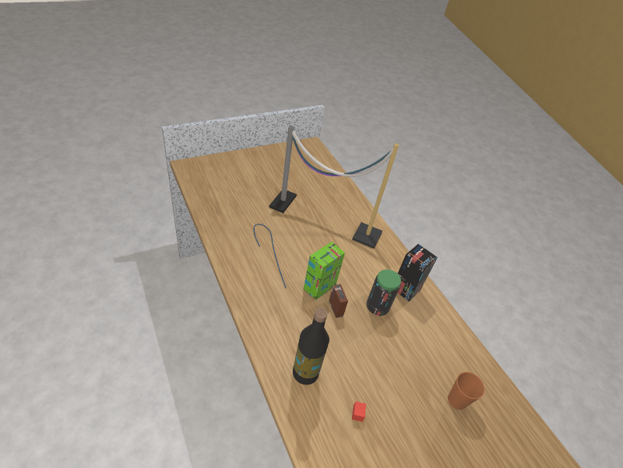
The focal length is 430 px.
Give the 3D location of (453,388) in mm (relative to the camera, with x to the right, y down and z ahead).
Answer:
(390, 424, 1188)

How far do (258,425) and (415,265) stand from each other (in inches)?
36.45

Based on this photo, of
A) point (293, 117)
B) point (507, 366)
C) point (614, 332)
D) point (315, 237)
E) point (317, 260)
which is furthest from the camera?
point (614, 332)

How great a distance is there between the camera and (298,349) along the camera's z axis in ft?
3.673

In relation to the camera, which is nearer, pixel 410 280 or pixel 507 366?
pixel 410 280

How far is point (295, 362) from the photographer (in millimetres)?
1174

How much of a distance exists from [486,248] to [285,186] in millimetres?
1514

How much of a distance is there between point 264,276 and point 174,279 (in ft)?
2.880

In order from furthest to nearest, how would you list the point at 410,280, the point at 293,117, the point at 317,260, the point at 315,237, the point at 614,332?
1. the point at 614,332
2. the point at 293,117
3. the point at 315,237
4. the point at 410,280
5. the point at 317,260

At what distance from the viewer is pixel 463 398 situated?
115.6cm

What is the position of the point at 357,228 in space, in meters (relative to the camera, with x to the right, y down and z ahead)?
(0.176, -0.023, 1.670)

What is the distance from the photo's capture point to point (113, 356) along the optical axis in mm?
1839

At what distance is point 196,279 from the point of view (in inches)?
85.32

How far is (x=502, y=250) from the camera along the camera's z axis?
2.603 meters

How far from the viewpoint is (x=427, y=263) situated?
4.412ft

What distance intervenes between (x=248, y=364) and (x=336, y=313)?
0.718m

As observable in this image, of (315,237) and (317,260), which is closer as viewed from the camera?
(317,260)

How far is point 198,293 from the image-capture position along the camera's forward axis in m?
2.111

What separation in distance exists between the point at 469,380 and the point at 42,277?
193.3 cm

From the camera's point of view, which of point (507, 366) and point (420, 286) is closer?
point (420, 286)

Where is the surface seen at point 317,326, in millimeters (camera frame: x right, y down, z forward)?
(14, 221, 1035)

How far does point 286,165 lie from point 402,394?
2.819 ft

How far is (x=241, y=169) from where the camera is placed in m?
1.824
